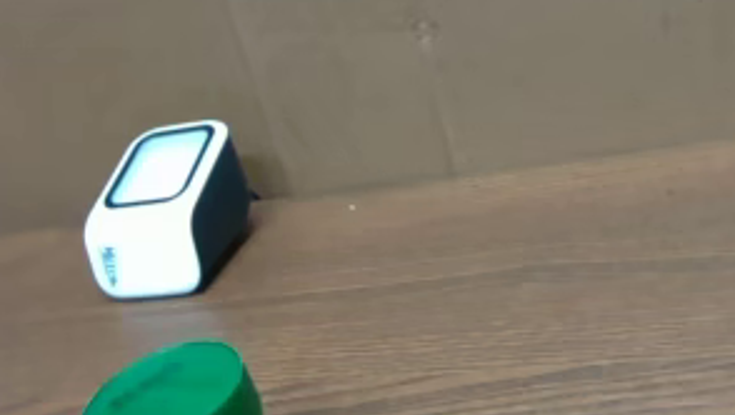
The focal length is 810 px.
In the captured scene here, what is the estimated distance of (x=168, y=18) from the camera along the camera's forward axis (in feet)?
2.202

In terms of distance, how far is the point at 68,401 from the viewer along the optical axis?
1.656 feet

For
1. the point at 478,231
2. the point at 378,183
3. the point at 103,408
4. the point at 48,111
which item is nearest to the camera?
the point at 103,408

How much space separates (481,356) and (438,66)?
0.269m

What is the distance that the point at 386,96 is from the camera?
0.646 meters

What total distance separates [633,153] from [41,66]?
50.9 centimetres

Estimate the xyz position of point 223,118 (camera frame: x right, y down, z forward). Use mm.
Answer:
(-120, -75, 699)

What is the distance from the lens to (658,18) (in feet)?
1.832

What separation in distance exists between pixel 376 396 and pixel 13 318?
1.126ft

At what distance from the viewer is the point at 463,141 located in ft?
2.114

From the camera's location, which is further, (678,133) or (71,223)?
(71,223)

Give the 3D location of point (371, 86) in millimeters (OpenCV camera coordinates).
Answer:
(4, -96, 646)

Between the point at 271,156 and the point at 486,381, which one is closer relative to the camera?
the point at 486,381

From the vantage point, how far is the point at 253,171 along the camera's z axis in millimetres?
714

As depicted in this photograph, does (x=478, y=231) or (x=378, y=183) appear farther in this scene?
(x=378, y=183)

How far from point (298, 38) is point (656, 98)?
278 millimetres

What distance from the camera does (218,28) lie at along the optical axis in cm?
66.1

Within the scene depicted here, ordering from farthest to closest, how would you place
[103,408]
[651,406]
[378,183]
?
[378,183] > [651,406] > [103,408]

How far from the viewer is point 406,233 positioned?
0.585 m

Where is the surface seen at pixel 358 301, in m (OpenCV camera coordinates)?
(-0.004, 0.059, 0.518)

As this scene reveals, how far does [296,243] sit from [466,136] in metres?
0.158

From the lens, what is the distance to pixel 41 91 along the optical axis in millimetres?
745

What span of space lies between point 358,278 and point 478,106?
177mm
